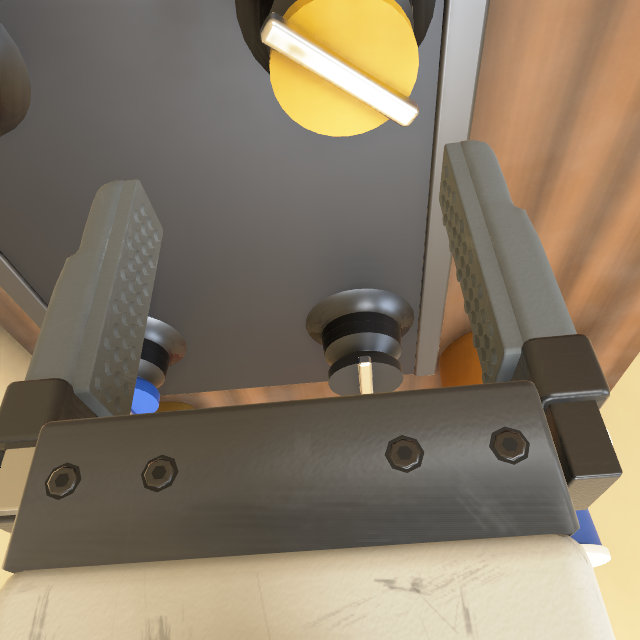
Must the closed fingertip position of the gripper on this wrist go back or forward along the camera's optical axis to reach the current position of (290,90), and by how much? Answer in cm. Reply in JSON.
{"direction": "forward", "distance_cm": 2.6}

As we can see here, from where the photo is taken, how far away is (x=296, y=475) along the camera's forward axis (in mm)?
66

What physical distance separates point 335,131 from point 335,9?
3.6 cm

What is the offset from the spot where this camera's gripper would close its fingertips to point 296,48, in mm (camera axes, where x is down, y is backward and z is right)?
(-40, -12, 0)

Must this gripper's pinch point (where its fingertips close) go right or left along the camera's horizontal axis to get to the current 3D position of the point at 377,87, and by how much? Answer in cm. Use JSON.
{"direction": "right", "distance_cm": 2.2}

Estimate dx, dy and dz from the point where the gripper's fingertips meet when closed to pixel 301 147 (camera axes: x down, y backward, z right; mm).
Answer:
(-39, -89, -1)

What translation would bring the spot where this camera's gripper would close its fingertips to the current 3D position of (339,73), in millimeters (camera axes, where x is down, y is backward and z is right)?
(-36, -18, 11)

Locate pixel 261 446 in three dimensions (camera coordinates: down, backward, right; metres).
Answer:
(0.016, -0.069, -0.008)

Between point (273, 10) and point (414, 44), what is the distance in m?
0.04

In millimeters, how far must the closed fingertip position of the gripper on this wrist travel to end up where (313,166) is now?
103

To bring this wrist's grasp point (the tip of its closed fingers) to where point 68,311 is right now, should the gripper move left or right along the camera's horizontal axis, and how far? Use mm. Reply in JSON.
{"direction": "left", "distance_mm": 41}

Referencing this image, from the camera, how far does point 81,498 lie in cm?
6.8

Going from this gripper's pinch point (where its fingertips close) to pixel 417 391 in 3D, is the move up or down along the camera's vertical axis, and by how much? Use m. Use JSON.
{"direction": "down", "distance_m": 0.041}

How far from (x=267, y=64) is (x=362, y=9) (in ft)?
0.19

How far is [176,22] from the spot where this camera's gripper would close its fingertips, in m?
0.09

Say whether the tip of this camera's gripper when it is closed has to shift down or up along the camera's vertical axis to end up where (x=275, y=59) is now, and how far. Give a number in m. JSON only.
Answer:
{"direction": "up", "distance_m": 0.040}

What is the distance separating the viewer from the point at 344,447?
0.07 m

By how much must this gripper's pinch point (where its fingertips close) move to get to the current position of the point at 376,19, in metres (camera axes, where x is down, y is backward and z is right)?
(-0.046, -0.011, 0.021)

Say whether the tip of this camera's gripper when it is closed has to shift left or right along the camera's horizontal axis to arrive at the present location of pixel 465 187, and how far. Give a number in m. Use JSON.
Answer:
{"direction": "right", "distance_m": 0.036}

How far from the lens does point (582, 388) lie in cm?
7.8
